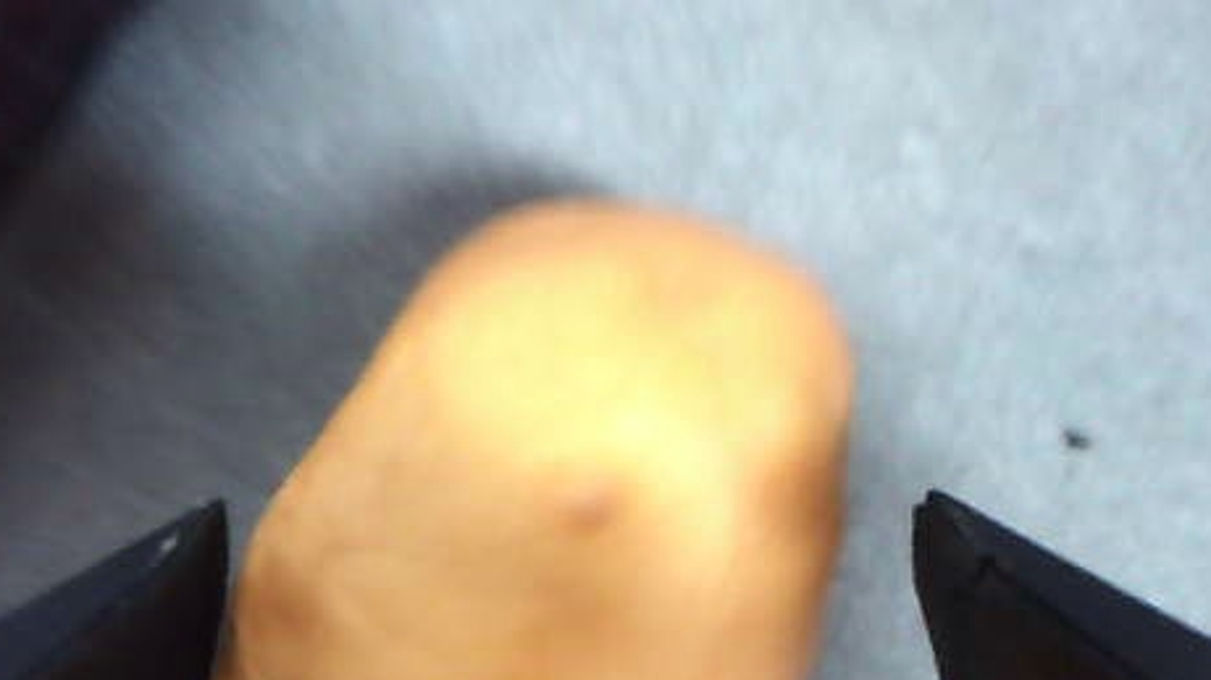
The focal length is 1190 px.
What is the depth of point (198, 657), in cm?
12.0
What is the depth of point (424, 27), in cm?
17.1
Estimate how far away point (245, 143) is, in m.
0.170
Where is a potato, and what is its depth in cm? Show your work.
Pixel: (542, 534)
Opposite edges: (258, 524), (819, 639)
Apparent span = √((819 - 258)² + (639 - 524)²) = 573 px
Physical span ≈ 5.6 cm
Depth = focal length × physical span / apparent span = 1190 × 5.6 / 573 = 11.6 cm
